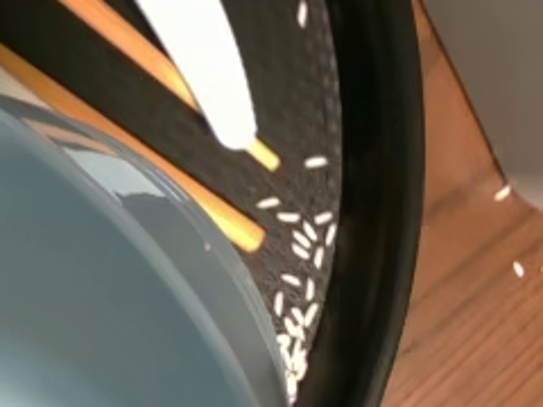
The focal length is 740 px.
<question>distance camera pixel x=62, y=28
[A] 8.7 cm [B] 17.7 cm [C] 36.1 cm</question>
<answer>[B]</answer>
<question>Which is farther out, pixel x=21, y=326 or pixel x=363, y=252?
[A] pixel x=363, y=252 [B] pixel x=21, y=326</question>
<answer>[A]</answer>
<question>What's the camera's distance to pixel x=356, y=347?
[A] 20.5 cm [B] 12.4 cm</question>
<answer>[A]</answer>
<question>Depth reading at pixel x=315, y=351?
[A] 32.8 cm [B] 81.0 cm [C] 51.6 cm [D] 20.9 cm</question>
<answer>[D]</answer>
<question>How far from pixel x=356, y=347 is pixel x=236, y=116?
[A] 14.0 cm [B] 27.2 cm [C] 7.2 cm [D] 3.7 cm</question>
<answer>[C]</answer>
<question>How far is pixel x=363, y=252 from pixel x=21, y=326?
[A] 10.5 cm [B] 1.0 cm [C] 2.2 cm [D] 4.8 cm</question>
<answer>[A]</answer>
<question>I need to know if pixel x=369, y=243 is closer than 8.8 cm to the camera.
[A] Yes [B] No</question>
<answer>[B]</answer>
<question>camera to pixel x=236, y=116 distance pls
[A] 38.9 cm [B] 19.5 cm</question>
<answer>[B]</answer>
